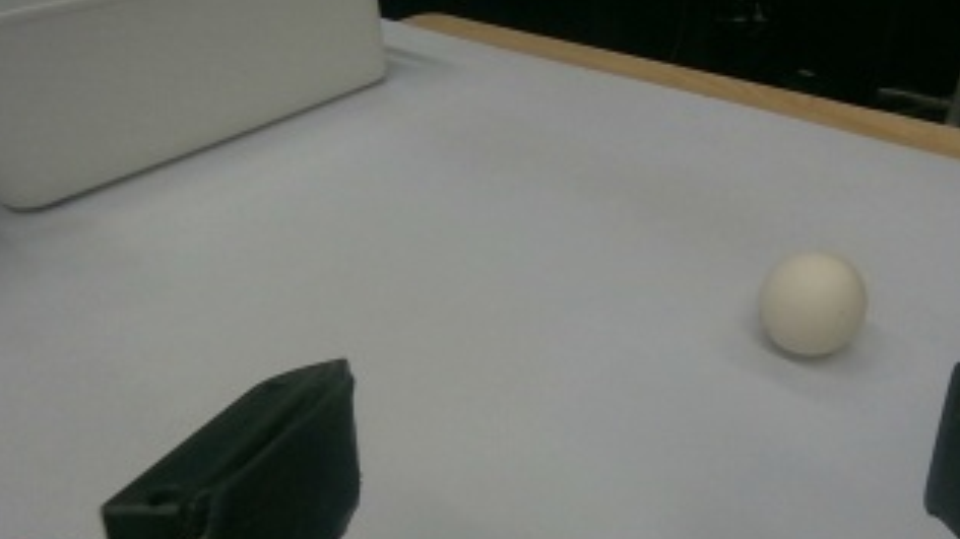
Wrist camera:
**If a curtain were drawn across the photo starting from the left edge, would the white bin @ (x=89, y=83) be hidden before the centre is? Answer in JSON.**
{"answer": "yes"}

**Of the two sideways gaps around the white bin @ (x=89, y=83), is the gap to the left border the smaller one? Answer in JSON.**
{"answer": "yes"}

